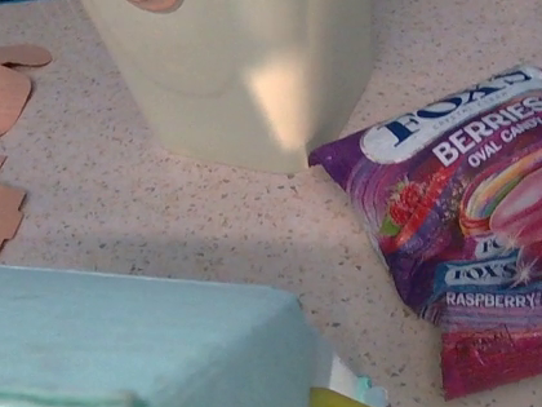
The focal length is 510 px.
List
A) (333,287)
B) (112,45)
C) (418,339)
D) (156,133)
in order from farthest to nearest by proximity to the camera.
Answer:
(156,133), (112,45), (333,287), (418,339)

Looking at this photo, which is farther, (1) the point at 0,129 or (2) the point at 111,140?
(1) the point at 0,129

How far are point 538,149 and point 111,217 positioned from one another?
222 mm

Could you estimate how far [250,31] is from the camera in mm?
220

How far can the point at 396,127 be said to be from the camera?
24.1 cm

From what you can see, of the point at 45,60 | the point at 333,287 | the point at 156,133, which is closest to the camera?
the point at 333,287

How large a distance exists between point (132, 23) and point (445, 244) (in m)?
0.176

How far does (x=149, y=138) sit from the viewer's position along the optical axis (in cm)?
33.4

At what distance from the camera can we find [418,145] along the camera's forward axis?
0.227 metres

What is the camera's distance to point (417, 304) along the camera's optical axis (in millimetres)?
207

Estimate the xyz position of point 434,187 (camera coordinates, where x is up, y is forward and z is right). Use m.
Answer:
(0.007, 0.217, 0.071)

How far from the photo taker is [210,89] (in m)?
0.256

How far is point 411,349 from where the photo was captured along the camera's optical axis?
20.3 centimetres

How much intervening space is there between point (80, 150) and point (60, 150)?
0.016m

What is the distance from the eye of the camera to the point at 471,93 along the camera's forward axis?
23.7cm

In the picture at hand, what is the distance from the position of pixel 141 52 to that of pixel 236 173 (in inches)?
3.24

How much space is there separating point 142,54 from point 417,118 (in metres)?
0.139

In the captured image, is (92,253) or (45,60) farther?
(45,60)

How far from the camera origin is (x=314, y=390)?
86 mm

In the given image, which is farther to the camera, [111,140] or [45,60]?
[45,60]

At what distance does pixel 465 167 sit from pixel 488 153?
1.1cm

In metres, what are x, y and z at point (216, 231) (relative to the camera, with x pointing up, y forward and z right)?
(-0.015, 0.268, -0.029)

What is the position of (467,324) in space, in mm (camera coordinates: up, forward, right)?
(-44, 178, 71)
